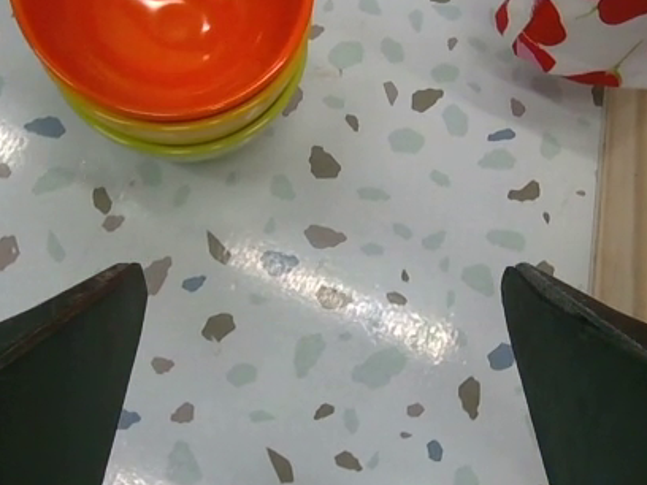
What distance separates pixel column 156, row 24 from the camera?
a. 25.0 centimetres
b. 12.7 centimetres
a. 25.0 centimetres
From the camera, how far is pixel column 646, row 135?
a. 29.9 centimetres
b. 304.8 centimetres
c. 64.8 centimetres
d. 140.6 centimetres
a. 29.9 centimetres
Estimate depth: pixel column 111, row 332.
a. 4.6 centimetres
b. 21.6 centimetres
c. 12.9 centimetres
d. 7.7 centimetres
c. 12.9 centimetres
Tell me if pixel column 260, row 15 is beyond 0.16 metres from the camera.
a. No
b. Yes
b. Yes
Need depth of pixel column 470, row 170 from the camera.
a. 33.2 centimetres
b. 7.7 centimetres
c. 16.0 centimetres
a. 33.2 centimetres
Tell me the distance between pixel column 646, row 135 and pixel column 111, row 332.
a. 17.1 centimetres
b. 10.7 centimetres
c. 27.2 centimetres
c. 27.2 centimetres
